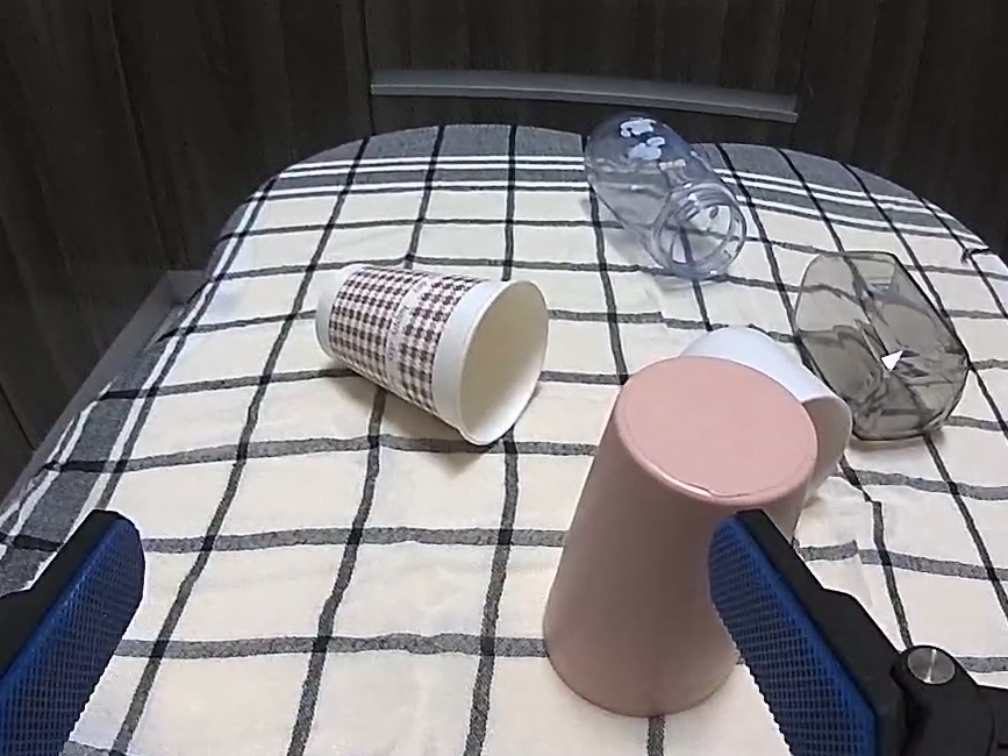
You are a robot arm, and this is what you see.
Suppose the pink cup at x=701, y=439 and the white cup at x=753, y=339 were shifted, keeping their distances from the camera, so it looked straight through both. Which would be at the back, the pink cup at x=701, y=439 or the white cup at x=753, y=339?
The white cup.
From the camera's view, to catch the pink cup at x=701, y=439 before it topples sideways into the red-checked paper cup at x=449, y=343, put the support on its right or left side?
Left.
Mirror this picture across its vertical midline: is the pink cup at x=701, y=439 now left or right of centre?
Left.
If a lamp at the camera lit two equally pale objects, which would get more light, the white cup at x=753, y=339 or the pink cup at x=701, y=439?
The pink cup.
If the camera were level and pointing due south, would the white cup at x=753, y=339 be toward the west or east?
West.
